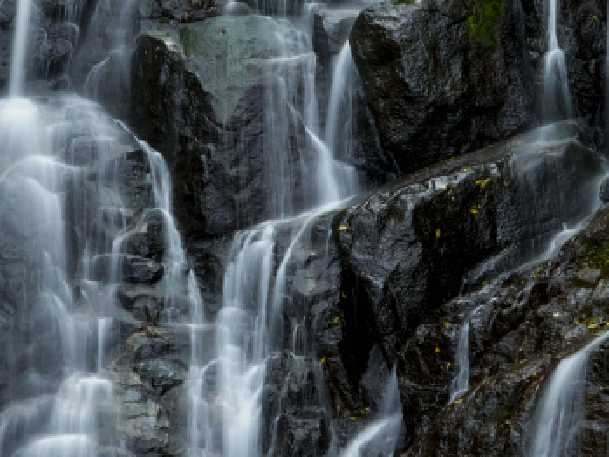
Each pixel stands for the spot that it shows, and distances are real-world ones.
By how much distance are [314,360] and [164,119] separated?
13.8 ft

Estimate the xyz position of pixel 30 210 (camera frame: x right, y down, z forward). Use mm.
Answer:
(-3575, -233, 11433)

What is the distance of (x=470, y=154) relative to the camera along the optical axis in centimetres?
1089

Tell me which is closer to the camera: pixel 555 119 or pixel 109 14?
pixel 555 119

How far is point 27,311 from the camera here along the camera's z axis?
10637 millimetres

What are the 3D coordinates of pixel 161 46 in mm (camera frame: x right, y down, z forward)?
(-2041, -2601, 12513)

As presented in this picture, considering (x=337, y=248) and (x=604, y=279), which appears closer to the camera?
(x=604, y=279)

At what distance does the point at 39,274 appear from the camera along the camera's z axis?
35.9 feet

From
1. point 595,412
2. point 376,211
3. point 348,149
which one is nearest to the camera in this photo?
point 595,412

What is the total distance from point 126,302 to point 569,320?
5.32m

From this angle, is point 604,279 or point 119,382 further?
point 119,382

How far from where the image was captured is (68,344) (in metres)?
10.5

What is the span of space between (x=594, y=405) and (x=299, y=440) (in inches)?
148

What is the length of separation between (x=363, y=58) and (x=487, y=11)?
5.43 ft

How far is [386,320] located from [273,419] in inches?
65.8

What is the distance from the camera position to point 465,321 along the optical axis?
29.3 ft

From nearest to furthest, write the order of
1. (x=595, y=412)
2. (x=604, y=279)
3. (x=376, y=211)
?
(x=595, y=412) → (x=604, y=279) → (x=376, y=211)

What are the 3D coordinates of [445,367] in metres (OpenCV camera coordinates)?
(1.32, 1.30, 8.82)

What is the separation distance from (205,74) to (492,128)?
3879 mm

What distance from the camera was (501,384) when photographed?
7.40 meters

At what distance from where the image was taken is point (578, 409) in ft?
22.5

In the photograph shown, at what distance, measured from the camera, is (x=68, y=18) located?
14.2 m

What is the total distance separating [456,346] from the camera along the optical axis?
8853 mm
